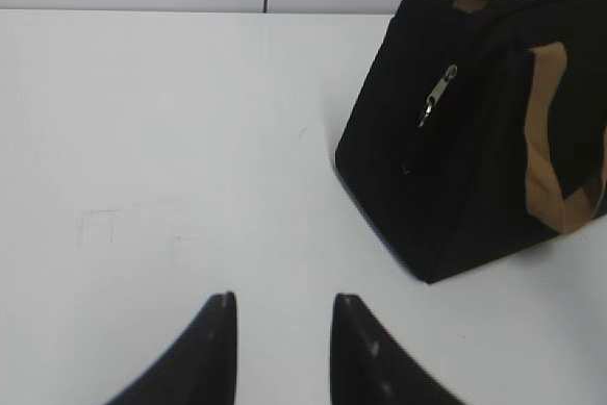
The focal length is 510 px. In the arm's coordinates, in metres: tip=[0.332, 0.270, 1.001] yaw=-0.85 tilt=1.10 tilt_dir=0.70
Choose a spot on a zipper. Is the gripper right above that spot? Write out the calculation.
Zipper: at (436, 95)
Where the gripper would land: below the image
Gap right in the image ≈ 0.109 m
Gap up in the image ≈ 0.227 m
Image right, in the arm's axes = (cos(yaw), sin(yaw)) = (cos(-0.85), sin(-0.85)) = (0.660, -0.751)
Image up, in the arm's axes = (-sin(yaw), cos(yaw)) = (0.751, 0.660)
Move = gap right × image right + gap up × image up = 0.109 × (0.660, -0.751) + 0.227 × (0.751, 0.660) = (0.242, 0.068) m
New position = tip + move = (0.332, 0.270) + (0.242, 0.068) = (0.574, 0.338) m
Length of the move = √(0.242² + 0.068²) = 0.251 m
Lined up (within 0.02 m)? 0.251 ≥ 0.02, so no
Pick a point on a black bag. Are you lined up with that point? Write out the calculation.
Black bag: at (460, 158)
Where the gripper would land: below the image
Gap right in the image ≈ 0.128 m
Gap up in the image ≈ 0.197 m
Image right, in the arm's axes = (cos(yaw), sin(yaw)) = (cos(-0.85), sin(-0.85)) = (0.660, -0.751)
Image up, in the arm's axes = (-sin(yaw), cos(yaw)) = (0.751, 0.660)
Move = gap right × image right + gap up × image up = 0.128 × (0.660, -0.751) + 0.197 × (0.751, 0.660) = (0.232, 0.034) m
New position = tip + move = (0.332, 0.270) + (0.232, 0.034) = (0.564, 0.304) m
Length of the move = √(0.232² + 0.034²) = 0.234 m
Lined up (within 0.02 m)? 0.234 ≥ 0.02, so no
